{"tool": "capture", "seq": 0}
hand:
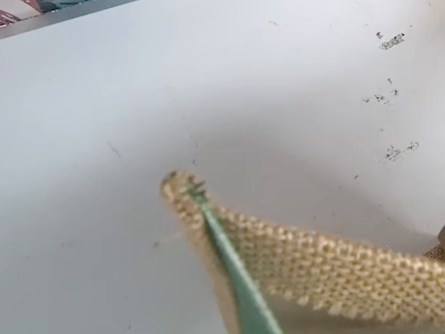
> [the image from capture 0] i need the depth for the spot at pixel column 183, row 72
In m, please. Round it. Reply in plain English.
It's roughly 0.42 m from the lens.
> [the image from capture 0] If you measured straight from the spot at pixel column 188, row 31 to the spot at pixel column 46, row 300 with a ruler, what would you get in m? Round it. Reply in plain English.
Just about 0.22 m.
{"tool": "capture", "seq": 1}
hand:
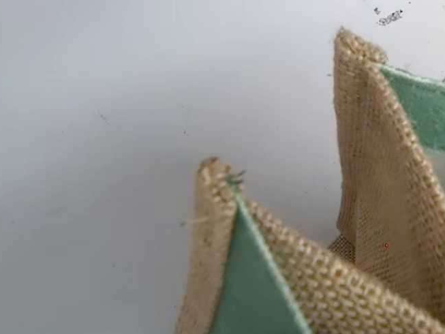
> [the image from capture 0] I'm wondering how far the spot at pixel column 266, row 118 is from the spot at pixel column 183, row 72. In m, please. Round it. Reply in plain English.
0.08 m
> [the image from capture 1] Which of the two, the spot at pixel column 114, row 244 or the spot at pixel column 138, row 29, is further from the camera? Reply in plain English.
The spot at pixel column 138, row 29 is more distant.
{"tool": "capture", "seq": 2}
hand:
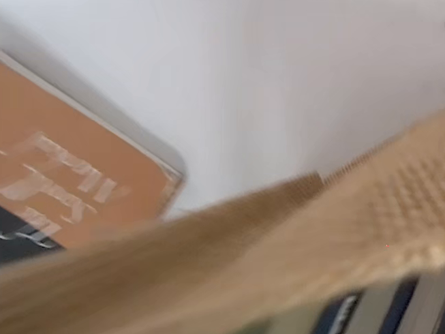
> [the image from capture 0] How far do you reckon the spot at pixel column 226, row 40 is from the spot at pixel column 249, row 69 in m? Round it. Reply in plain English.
The distance is about 0.04 m.
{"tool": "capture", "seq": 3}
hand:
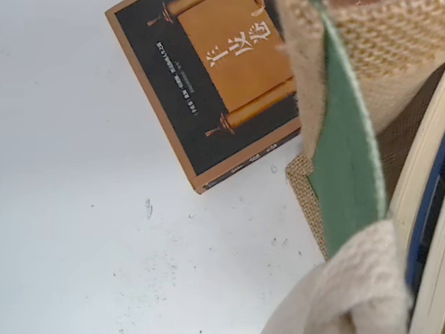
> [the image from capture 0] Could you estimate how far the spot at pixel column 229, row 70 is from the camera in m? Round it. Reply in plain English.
0.41 m or so.
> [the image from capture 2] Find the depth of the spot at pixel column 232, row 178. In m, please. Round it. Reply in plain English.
The spot at pixel column 232, row 178 sits about 0.30 m away.
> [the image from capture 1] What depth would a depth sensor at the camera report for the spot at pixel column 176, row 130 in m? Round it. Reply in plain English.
0.37 m or so.
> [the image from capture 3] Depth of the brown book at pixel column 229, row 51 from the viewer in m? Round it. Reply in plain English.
It's 0.36 m away.
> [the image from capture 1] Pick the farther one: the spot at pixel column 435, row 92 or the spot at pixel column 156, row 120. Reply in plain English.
I think the spot at pixel column 156, row 120.
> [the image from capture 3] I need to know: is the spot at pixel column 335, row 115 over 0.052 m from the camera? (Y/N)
Y
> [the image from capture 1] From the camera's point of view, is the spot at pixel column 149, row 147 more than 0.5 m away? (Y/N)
N
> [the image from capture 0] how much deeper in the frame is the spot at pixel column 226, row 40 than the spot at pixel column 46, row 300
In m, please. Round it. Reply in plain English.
Just about 0.09 m.
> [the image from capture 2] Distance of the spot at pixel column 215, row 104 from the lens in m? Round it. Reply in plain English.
The spot at pixel column 215, row 104 sits about 0.31 m away.
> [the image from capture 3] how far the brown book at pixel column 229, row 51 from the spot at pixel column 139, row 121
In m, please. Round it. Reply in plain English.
I'd say 0.08 m.
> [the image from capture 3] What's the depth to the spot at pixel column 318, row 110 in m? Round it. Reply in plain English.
The depth is 0.09 m.
